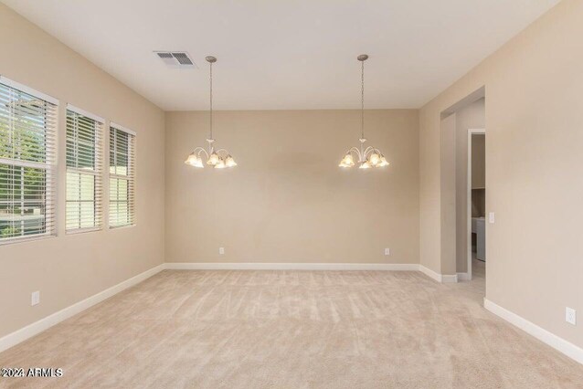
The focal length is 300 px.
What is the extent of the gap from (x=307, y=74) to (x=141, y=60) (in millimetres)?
2138

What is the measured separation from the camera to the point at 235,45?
133 inches

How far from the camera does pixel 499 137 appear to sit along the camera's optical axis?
3.48 m

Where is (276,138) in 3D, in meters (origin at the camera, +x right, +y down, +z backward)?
(-0.29, -1.09, -5.79)

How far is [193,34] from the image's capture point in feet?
10.4

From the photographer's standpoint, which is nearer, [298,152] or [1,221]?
[1,221]

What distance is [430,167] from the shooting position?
5.26 metres

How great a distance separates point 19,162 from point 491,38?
4950mm

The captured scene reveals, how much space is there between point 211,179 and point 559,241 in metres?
5.08

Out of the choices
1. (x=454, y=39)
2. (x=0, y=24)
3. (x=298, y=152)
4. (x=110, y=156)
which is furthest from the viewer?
(x=298, y=152)

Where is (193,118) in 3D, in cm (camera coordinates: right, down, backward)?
(-192, -149, -585)

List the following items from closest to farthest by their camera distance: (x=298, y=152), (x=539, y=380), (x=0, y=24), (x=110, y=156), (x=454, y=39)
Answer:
(x=539, y=380), (x=0, y=24), (x=454, y=39), (x=110, y=156), (x=298, y=152)

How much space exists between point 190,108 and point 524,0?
5021 millimetres

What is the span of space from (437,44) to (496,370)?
321cm

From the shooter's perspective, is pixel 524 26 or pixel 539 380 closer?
pixel 539 380

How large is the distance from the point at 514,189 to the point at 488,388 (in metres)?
2.05

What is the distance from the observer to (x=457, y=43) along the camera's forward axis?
3.31 meters

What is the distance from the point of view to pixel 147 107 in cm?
522

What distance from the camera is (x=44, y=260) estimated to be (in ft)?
10.1

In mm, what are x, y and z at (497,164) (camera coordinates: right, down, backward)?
(2412, -348, -3504)

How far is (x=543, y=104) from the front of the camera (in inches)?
112

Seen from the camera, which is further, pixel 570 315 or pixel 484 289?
pixel 484 289

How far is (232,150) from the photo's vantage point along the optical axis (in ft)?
19.0
